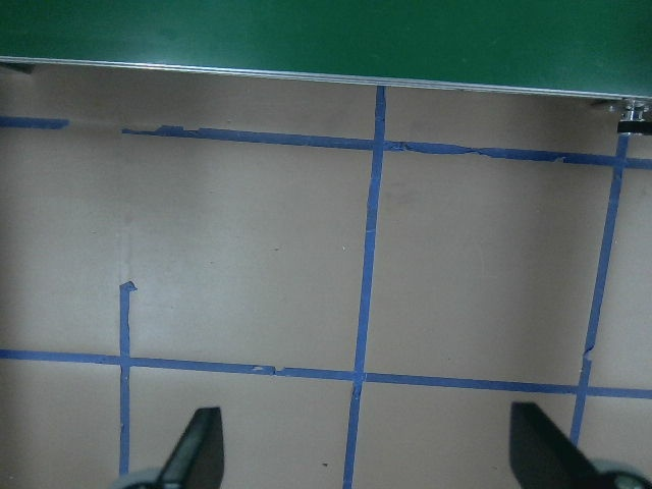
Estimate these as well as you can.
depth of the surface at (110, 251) 47.9 cm.
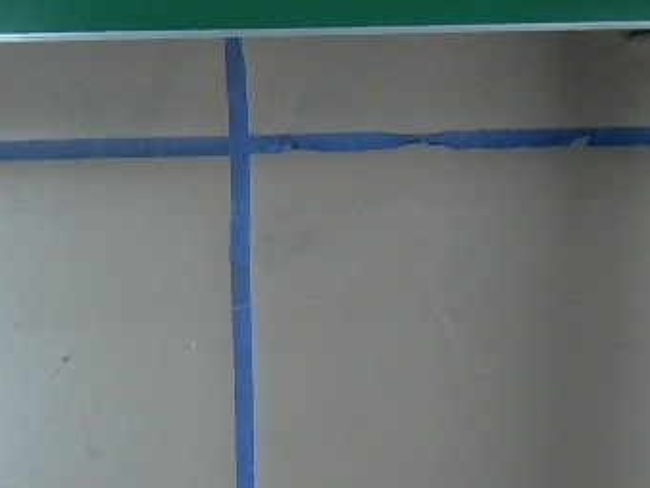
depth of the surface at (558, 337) 49.2 cm.
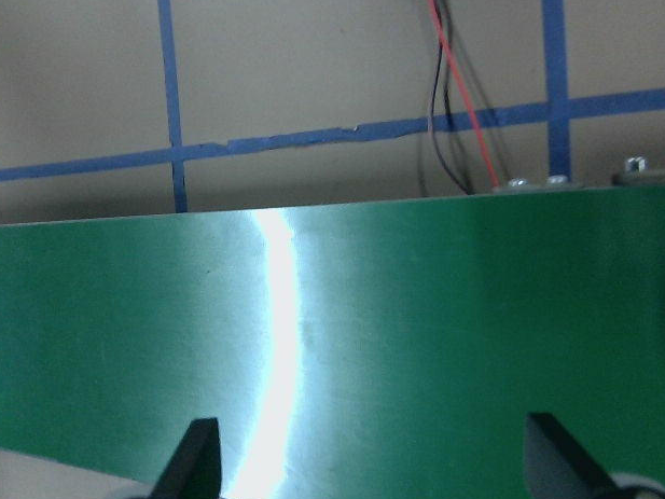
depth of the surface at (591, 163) 24.8 cm.
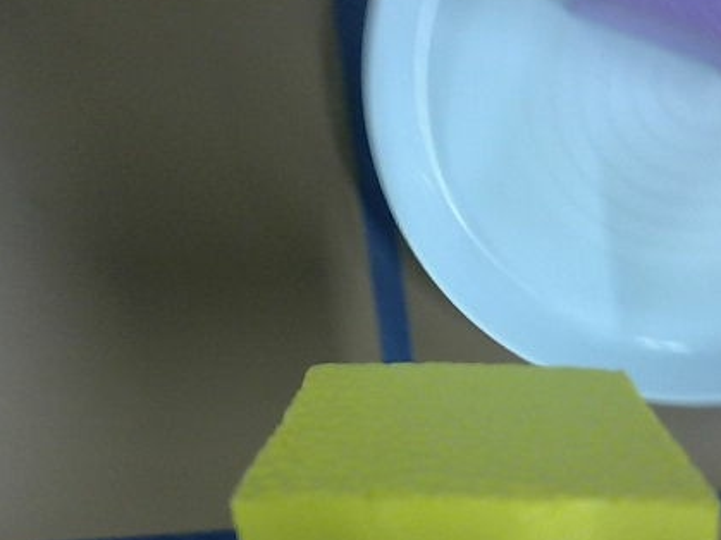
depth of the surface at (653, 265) 23.1 cm.
